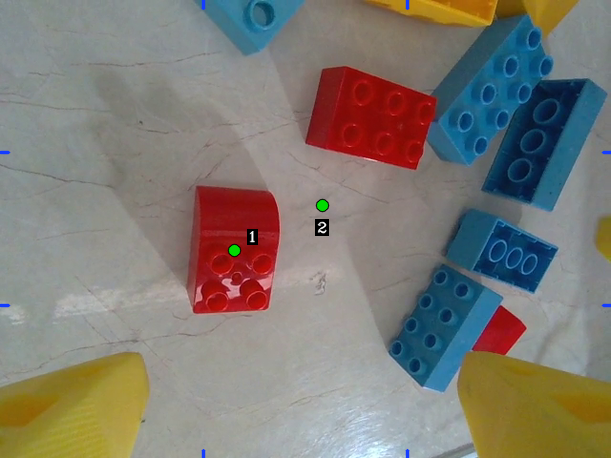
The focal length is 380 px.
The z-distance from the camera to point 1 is 14 cm.
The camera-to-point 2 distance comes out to 18 cm.
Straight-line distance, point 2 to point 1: 5 cm.
